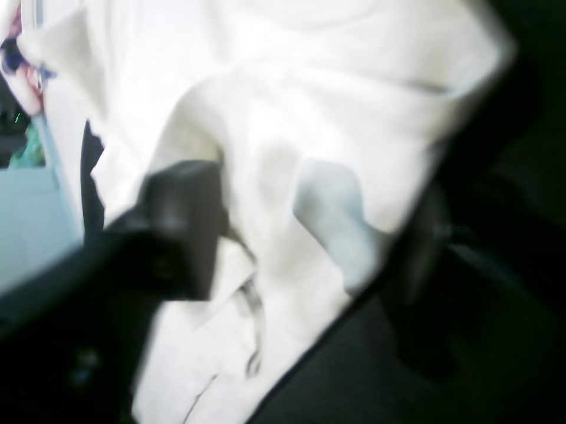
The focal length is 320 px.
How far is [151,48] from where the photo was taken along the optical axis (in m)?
0.254

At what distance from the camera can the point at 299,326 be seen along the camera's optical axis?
0.166 meters

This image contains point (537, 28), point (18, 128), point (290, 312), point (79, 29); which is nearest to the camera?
point (537, 28)

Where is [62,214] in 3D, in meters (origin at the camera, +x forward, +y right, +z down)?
(0.800, -0.523, 0.006)

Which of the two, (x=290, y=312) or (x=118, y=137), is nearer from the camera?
(x=290, y=312)

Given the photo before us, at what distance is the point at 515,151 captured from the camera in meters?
0.085

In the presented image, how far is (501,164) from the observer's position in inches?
3.47

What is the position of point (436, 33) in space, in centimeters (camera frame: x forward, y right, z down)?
(9.6, 4.7, -5.5)

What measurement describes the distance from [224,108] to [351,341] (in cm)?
11.6

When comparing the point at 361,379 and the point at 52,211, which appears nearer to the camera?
the point at 361,379

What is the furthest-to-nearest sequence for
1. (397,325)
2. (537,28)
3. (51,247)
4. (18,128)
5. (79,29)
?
(18,128) → (51,247) → (79,29) → (397,325) → (537,28)

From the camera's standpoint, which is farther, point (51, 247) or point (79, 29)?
point (51, 247)

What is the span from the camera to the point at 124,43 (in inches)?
11.11

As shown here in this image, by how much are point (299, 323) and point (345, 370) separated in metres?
0.031

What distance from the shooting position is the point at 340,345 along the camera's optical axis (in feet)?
0.490

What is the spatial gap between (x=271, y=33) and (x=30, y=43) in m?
0.337

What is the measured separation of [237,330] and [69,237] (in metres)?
0.729

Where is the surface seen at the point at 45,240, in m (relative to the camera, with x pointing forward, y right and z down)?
(0.762, -0.536, 0.065)

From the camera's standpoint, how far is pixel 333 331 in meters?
0.151

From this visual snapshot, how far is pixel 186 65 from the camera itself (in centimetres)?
22.1

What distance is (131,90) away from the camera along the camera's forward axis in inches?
11.37

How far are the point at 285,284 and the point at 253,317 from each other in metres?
0.046

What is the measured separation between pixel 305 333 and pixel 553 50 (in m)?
0.147
